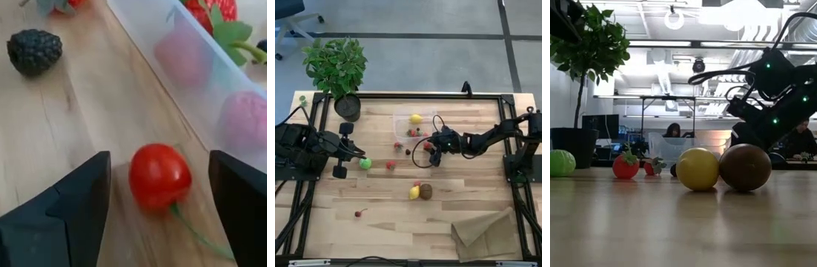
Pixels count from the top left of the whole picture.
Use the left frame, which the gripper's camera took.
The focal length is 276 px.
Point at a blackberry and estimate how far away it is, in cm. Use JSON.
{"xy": [35, 51], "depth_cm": 13.6}
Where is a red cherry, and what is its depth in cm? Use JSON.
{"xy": [158, 176], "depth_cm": 10.1}
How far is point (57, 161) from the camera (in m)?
0.123
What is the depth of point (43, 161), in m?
0.123
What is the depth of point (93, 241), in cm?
8.1
